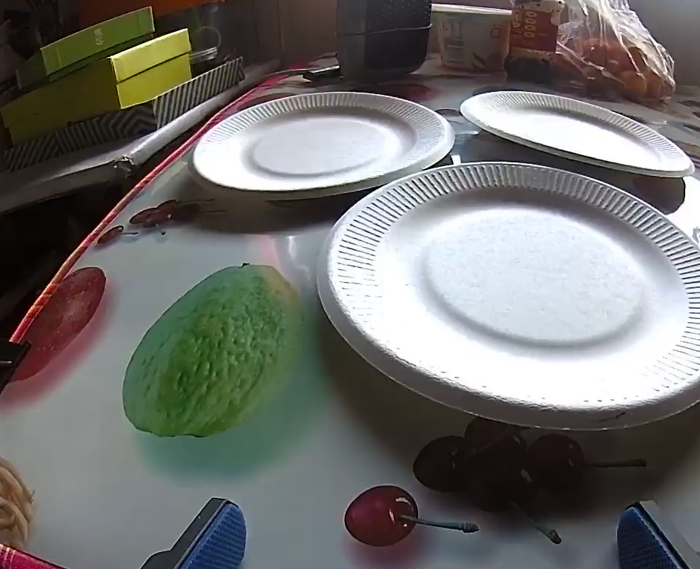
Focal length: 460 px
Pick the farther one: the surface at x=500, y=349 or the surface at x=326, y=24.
the surface at x=326, y=24
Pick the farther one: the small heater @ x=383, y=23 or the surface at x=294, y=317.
the small heater @ x=383, y=23
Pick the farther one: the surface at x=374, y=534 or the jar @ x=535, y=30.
the jar @ x=535, y=30
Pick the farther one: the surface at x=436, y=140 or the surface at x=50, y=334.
the surface at x=436, y=140
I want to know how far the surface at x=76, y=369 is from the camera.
17.0 centimetres
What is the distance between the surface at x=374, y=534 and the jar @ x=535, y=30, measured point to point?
55.3 centimetres
